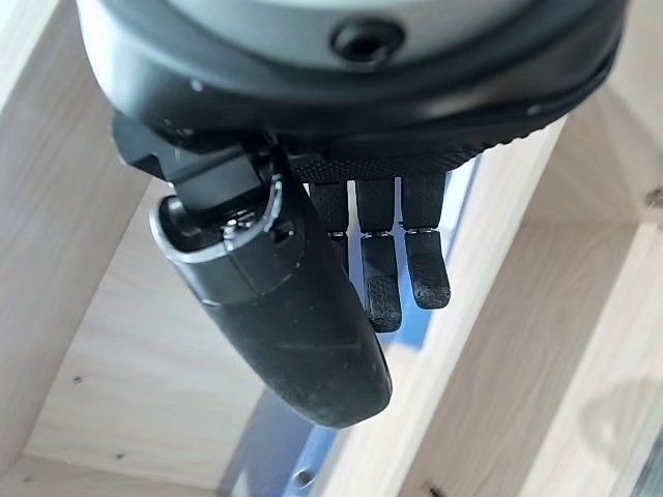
> Which one is closer to the lens, the spot at x=441, y=271 or the spot at x=93, y=189, in this image? Reply in plain English.
Between the spot at x=93, y=189 and the spot at x=441, y=271, the nearer to the camera turns out to be the spot at x=441, y=271.
> For my depth test, please say which of the spot at x=488, y=80 and the spot at x=342, y=188 is the farther object. Reply in plain English.
Looking at the spot at x=488, y=80 and the spot at x=342, y=188, the one further back is the spot at x=342, y=188.
> i need the depth for the spot at x=93, y=94
Reply in plain English.
In this image, the depth of the spot at x=93, y=94 is roughly 24.0 centimeters.
> Quick one: how much further out is the spot at x=419, y=291 than the spot at x=447, y=141? Reply in plain English.
Seen from the camera, the spot at x=419, y=291 lies further off than the spot at x=447, y=141 by about 7.8 centimeters.
